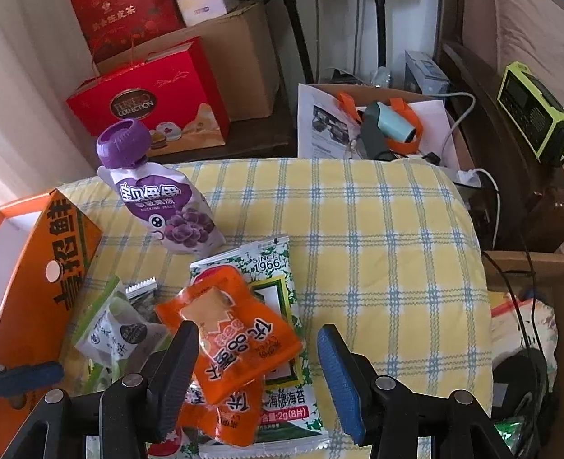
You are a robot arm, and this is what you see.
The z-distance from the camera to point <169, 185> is 148 mm.
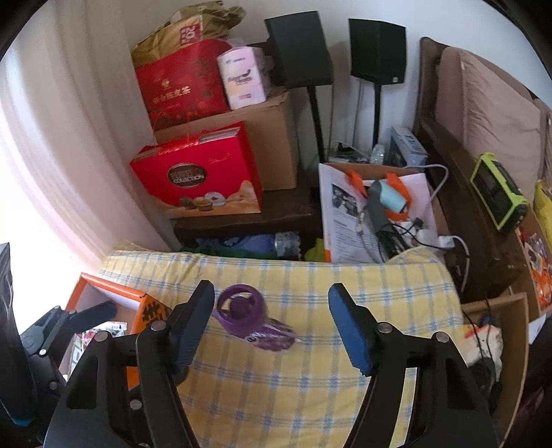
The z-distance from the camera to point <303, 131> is 770 mm.
